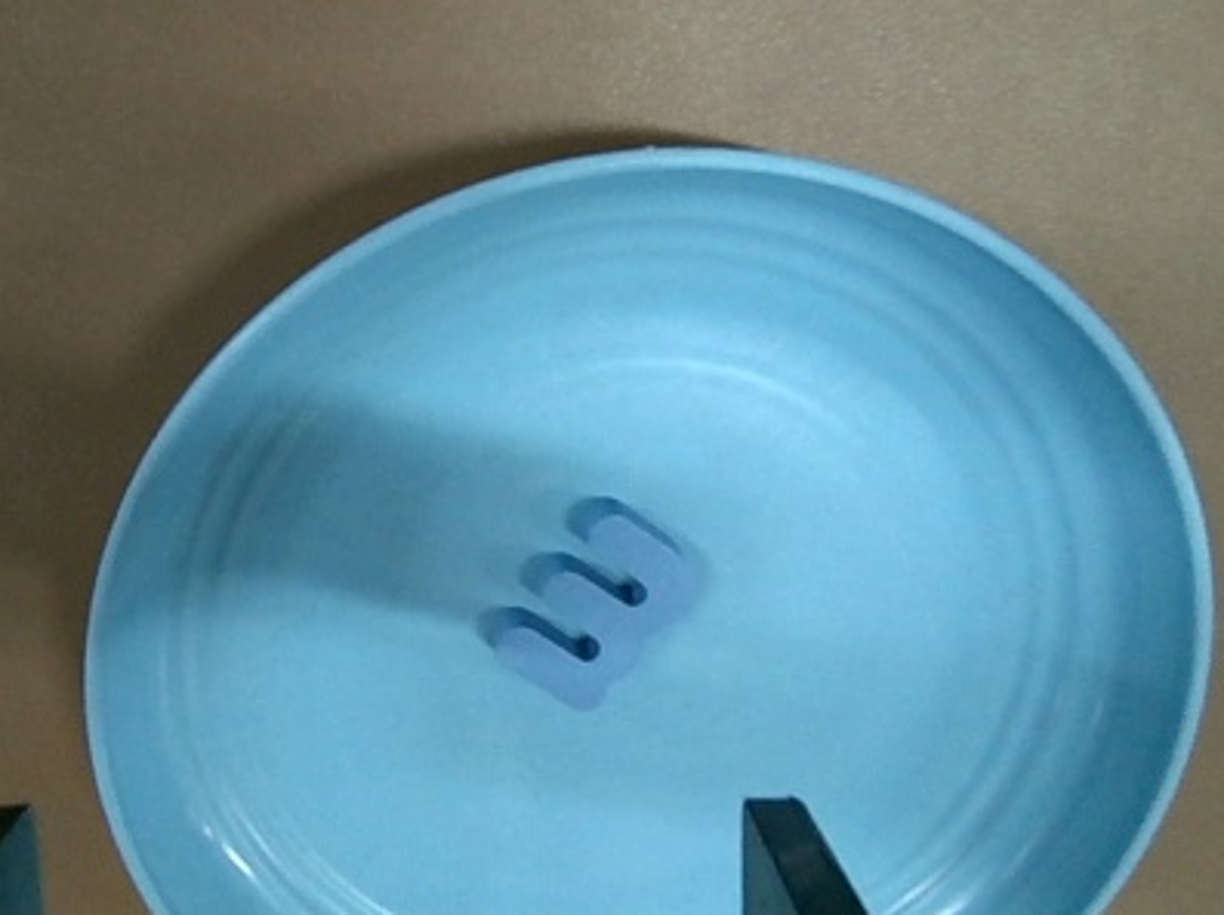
Operator: Guess how far the blue plate seen at x=929, y=442 is from the lens. Use centimeters.
Robot: Roughly 21.7 centimetres.
Operator: Guess how far the blue letter seen at x=590, y=605 is from the lens. Use centimeters.
Robot: Roughly 21.7 centimetres.
Operator: width of the blue letter seen at x=590, y=605 (centimeters)?
Robot: Roughly 2.6 centimetres.
Operator: What's the as-the-crow-flies distance from the blue plate seen at x=929, y=442 to the blue letter seen at x=590, y=605 (centimeters)?
Robot: 6.9 centimetres or so.
